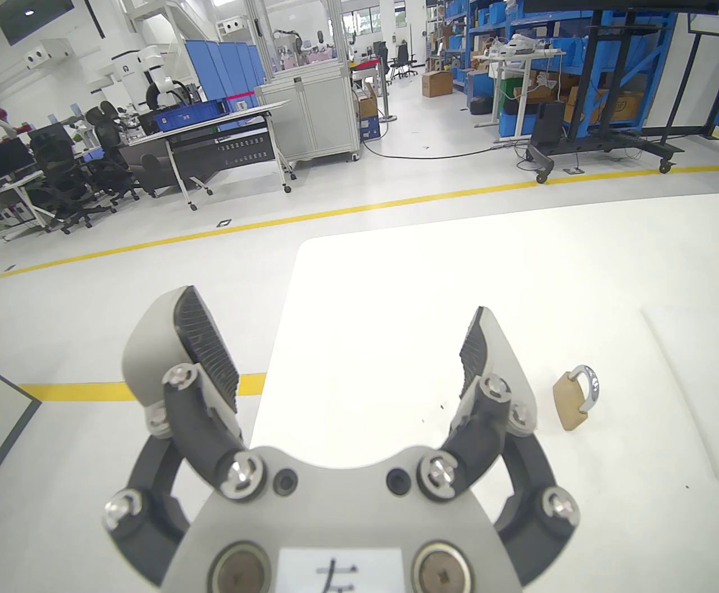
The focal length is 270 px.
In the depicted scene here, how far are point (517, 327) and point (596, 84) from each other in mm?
3157

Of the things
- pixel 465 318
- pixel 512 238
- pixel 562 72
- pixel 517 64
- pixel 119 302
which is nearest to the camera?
pixel 465 318

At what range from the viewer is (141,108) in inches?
120.64

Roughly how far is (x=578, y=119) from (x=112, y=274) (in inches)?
159.73

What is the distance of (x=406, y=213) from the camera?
6.647ft

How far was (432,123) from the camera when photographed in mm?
3720

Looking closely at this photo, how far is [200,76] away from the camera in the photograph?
2.562 meters

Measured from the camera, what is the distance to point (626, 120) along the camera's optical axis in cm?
227.5

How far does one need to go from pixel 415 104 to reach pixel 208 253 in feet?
15.500

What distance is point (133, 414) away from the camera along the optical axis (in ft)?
3.736

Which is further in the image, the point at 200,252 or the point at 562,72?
the point at 562,72

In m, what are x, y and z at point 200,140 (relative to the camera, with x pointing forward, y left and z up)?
(2.622, 1.502, 1.579)

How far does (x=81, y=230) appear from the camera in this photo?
3061 mm

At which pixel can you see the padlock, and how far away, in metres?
(572, 401), 0.232 metres

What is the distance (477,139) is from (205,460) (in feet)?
12.362

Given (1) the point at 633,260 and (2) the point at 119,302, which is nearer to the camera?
(1) the point at 633,260

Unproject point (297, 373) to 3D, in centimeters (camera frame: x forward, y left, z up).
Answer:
(33.5, 6.5, -9.5)

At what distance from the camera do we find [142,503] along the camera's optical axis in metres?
0.058
